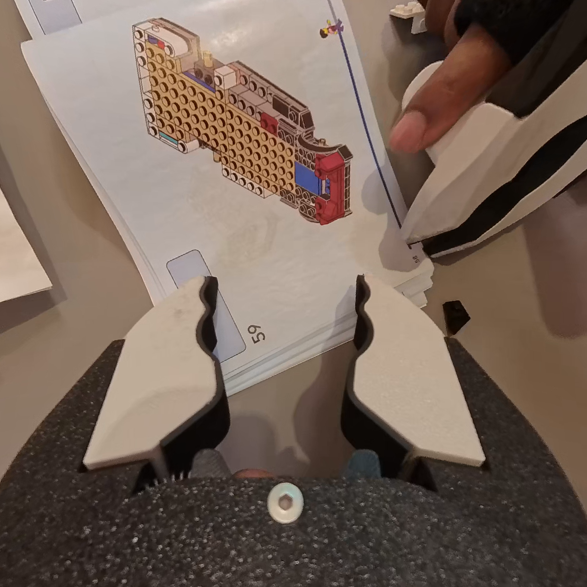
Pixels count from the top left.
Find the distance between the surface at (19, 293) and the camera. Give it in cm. Around 11.9 centimeters
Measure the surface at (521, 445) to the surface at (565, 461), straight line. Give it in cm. Around 14.2 centimeters
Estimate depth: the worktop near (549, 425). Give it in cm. Around 15.7 centimeters
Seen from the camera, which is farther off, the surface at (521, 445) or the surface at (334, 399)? The surface at (334, 399)
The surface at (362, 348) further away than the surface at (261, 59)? No
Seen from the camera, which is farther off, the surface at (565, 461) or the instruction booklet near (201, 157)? The surface at (565, 461)
